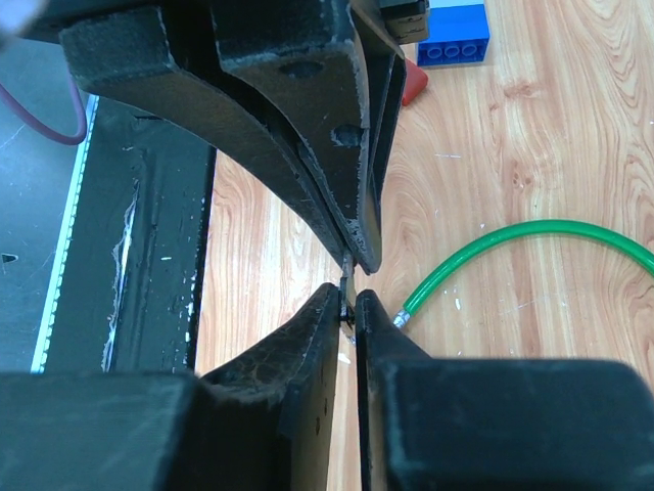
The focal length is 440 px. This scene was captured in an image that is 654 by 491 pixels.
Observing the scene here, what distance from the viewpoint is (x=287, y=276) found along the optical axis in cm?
37.2

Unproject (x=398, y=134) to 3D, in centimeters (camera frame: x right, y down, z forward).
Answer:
(6.6, -10.1, 39.6)

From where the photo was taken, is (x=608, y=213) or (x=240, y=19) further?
(x=608, y=213)

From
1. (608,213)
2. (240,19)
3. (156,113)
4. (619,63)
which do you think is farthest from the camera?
(619,63)

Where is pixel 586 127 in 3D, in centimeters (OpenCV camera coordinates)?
(23.3, -10.6, 37.3)

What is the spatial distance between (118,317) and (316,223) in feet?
0.986

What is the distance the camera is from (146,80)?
3.07 inches

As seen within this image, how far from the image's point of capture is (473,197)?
369 millimetres

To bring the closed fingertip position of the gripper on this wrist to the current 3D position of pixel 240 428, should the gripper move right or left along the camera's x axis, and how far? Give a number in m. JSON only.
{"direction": "left", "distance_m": 0.016}

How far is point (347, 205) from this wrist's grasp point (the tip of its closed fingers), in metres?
0.035

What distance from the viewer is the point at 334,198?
12.9 cm

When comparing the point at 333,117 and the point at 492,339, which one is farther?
the point at 492,339

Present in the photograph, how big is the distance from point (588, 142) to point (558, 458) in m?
0.417

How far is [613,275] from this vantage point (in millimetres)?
333

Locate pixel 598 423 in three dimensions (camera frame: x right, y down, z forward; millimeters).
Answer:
(19, 13, 29)

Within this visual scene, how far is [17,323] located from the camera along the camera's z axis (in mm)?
390

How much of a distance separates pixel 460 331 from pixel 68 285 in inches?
13.07

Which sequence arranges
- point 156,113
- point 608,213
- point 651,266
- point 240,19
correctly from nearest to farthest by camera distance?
point 240,19 → point 156,113 → point 651,266 → point 608,213

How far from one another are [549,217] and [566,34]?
193mm

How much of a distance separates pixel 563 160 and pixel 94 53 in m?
0.384

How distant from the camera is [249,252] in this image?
0.383 metres

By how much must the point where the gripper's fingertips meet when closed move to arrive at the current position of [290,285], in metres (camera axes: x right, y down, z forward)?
(-0.036, 0.016, 0.220)

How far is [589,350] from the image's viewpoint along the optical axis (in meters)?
0.320

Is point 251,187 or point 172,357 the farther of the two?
point 251,187

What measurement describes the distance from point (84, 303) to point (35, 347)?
5.1 cm

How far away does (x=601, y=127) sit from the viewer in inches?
14.60

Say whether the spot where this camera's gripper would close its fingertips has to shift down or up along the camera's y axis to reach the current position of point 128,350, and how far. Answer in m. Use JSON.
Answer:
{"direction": "down", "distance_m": 0.068}
